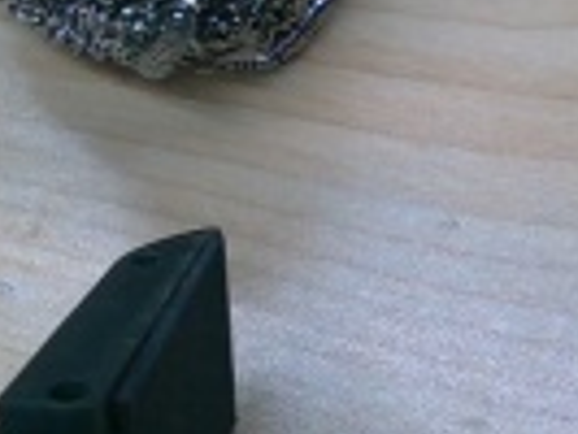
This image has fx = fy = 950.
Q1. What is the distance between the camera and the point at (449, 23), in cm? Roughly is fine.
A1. 14cm

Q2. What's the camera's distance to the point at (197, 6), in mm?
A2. 116mm

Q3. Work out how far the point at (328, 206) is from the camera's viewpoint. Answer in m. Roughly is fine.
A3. 0.12m

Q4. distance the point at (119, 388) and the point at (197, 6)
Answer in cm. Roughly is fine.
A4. 6cm

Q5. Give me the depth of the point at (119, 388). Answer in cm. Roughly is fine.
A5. 7cm

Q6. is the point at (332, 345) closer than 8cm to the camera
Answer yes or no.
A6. no

